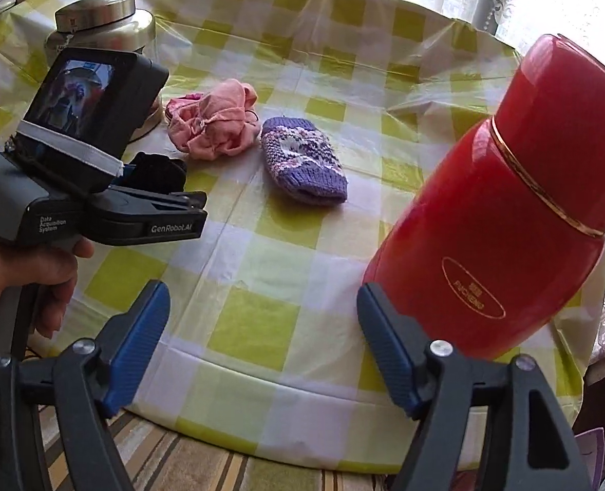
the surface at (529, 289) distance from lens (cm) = 12.5
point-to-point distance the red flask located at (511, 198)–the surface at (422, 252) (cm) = 6.1
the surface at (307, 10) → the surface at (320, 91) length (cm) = 16.1
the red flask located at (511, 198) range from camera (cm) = 11.8
